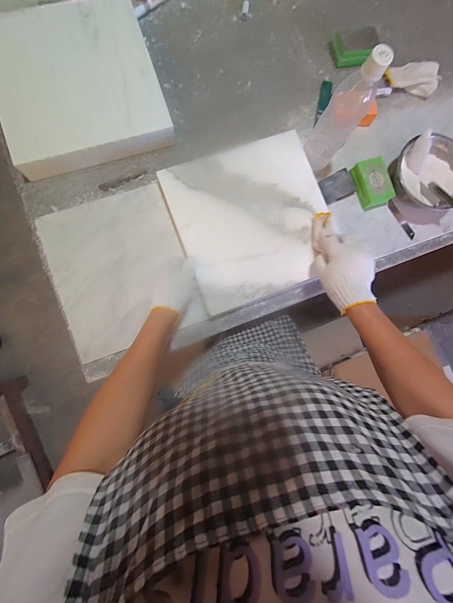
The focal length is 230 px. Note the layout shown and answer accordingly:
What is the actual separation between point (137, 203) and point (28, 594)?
20.21 inches

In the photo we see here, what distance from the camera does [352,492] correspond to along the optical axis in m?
0.14

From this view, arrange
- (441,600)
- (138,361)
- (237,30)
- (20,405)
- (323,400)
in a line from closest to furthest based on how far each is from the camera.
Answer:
(441,600)
(323,400)
(138,361)
(237,30)
(20,405)

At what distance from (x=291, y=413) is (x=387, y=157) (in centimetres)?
62.2

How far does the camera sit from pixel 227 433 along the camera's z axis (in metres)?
0.18

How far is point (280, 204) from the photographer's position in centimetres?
46.1

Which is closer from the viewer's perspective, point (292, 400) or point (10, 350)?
point (292, 400)

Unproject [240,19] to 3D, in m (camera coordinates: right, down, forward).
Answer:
(0.031, -0.645, 0.529)

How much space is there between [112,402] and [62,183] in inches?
17.62

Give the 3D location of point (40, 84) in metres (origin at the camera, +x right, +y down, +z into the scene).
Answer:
(-0.343, -0.401, 0.426)

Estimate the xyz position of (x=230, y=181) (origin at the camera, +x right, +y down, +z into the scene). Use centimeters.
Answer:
(0.9, -23.8, 46.0)

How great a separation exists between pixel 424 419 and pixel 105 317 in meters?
0.51

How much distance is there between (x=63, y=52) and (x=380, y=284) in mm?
1463

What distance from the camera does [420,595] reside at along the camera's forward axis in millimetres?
110

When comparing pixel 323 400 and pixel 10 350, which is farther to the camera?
pixel 10 350

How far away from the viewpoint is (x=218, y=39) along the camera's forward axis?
522mm

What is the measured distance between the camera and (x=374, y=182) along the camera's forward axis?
0.48 m

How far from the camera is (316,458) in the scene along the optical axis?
6.15 inches

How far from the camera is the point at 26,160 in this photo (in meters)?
0.42

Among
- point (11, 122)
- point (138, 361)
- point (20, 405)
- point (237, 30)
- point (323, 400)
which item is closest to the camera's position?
point (323, 400)

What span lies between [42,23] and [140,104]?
24.2 cm

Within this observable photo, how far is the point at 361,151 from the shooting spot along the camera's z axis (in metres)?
0.52

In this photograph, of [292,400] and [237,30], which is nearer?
[292,400]
